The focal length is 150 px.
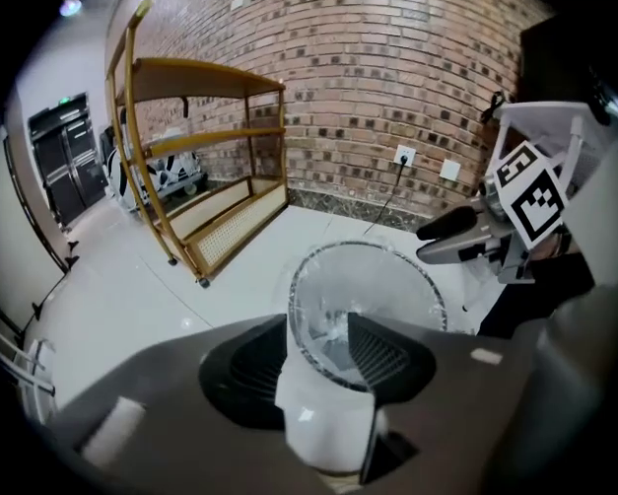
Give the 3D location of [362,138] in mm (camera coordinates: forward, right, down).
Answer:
(575, 247, -509)

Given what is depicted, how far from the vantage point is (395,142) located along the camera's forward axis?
528 mm

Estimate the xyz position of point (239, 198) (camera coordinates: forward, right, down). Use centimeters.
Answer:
(85.0, -43.5, -30.1)

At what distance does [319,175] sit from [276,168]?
0.911ft

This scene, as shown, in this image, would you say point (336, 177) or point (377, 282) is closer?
point (377, 282)

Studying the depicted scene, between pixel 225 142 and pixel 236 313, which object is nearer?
pixel 236 313

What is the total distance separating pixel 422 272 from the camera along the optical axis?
0.210 meters

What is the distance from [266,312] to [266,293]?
0.067 m

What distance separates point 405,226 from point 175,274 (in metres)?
1.148

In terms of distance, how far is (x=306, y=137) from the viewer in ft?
2.170

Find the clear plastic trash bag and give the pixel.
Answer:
(374, 284)

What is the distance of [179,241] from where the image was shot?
0.357 m

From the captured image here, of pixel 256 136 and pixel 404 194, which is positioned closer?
pixel 404 194

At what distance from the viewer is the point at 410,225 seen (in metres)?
0.728

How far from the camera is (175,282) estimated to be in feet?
1.558

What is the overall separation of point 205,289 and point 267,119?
890 millimetres

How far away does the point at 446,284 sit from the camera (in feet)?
1.565

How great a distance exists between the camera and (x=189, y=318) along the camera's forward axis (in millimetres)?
380
